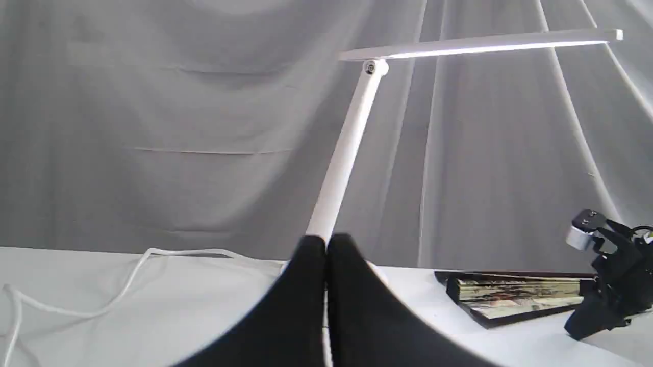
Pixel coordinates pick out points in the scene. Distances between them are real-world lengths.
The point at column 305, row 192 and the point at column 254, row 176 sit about 16 cm from each other.
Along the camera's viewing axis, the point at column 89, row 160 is 136 cm out.
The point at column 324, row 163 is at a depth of 138 cm.
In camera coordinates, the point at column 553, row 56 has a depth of 138 cm.
